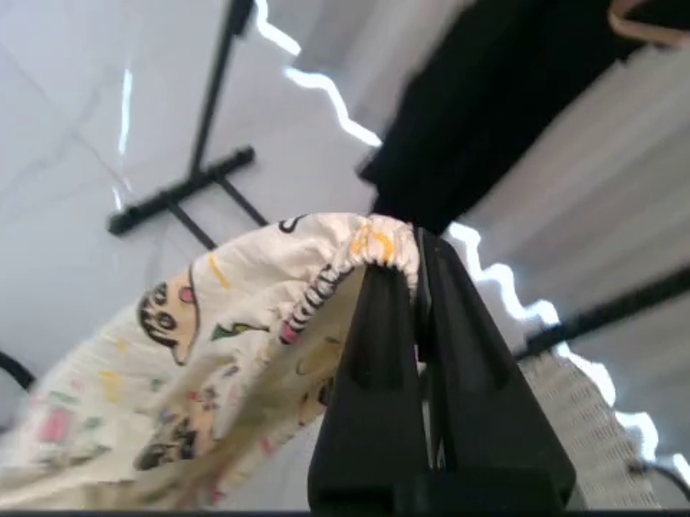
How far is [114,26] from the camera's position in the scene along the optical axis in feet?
3.933

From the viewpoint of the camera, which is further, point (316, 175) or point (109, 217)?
point (316, 175)

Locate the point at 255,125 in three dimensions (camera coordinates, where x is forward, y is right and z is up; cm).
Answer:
(125.8, -24.2, 35.8)

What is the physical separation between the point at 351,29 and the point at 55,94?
0.761m

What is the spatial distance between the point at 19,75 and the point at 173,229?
1.555 ft

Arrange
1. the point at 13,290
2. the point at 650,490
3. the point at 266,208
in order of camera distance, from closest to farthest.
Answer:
1. the point at 650,490
2. the point at 13,290
3. the point at 266,208

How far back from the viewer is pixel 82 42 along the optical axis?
113.7 centimetres

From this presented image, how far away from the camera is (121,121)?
1.089 metres

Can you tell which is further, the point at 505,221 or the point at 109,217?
the point at 505,221

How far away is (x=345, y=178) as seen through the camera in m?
1.310

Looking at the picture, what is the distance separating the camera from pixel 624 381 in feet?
4.342

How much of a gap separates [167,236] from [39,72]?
0.478m

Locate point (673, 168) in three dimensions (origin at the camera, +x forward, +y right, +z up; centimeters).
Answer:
(97.1, 72.2, 19.8)

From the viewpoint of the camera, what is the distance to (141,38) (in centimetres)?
122.2

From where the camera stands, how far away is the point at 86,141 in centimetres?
103.2

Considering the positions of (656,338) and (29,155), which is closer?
(29,155)

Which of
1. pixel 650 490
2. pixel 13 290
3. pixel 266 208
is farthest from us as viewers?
pixel 266 208

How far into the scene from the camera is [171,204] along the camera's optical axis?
1040mm

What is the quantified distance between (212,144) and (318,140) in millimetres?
304

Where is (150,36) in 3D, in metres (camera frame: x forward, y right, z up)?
(1.234, -0.513, 0.586)

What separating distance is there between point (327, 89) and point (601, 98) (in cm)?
77.9

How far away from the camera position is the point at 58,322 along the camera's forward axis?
2.816 feet

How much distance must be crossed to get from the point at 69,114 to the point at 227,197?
0.380 metres
